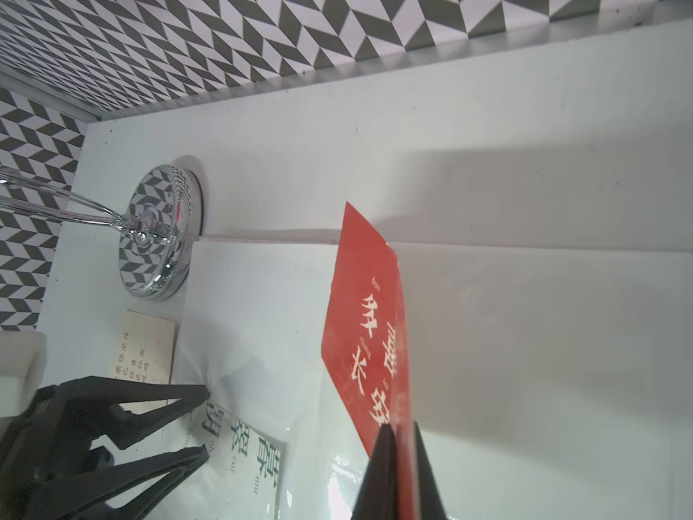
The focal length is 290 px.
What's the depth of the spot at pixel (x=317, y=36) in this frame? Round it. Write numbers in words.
Ten inches.

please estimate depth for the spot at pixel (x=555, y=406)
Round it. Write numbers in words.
Five inches.

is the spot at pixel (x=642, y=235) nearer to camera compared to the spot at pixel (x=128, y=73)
Yes.

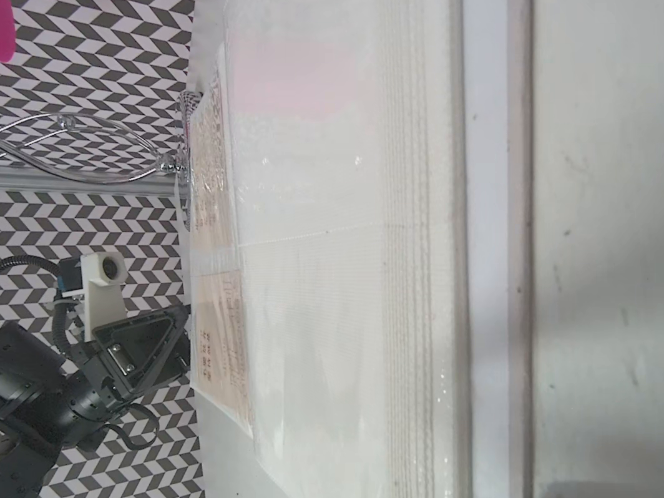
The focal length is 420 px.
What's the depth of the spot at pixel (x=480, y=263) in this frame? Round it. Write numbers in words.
Four inches.

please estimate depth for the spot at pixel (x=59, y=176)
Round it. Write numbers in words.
Thirty-three inches.

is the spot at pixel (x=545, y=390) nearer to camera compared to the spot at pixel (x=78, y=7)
Yes.

